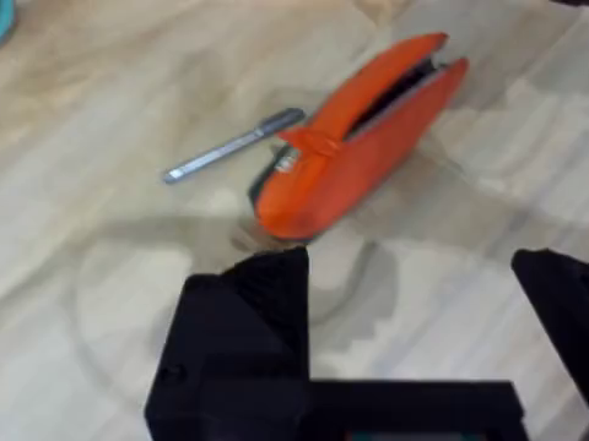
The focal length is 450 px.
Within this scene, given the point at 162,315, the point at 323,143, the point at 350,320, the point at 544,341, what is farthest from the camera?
the point at 544,341

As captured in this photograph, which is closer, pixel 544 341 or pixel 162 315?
pixel 162 315

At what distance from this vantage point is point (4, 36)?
38.9cm

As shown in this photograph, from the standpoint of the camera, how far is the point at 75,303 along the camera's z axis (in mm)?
383

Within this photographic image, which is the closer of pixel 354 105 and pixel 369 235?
pixel 354 105

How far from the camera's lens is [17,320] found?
1.230 feet

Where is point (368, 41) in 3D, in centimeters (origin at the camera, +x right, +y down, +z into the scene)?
(7.5, -18.2, 45.1)

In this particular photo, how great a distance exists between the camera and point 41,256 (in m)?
0.38

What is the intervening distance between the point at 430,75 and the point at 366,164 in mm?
98

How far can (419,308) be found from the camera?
1.425 ft

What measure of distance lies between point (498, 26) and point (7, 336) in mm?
559

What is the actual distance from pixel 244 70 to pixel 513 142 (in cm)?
28.9

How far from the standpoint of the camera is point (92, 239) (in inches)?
15.38

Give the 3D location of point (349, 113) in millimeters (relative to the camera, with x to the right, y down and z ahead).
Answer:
(43, -84, 350)

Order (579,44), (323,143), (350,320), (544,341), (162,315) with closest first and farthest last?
(323,143)
(162,315)
(350,320)
(544,341)
(579,44)

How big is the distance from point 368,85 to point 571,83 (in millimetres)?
278

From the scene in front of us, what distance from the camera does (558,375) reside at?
0.45 metres

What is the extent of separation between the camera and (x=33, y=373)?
373mm

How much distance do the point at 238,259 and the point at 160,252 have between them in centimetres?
6.9

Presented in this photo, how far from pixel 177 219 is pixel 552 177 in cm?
39.2

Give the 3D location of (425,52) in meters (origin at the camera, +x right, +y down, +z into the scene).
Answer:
(0.110, -0.141, 0.372)

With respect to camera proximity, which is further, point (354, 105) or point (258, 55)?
point (258, 55)

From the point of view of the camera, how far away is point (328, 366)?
0.41 m
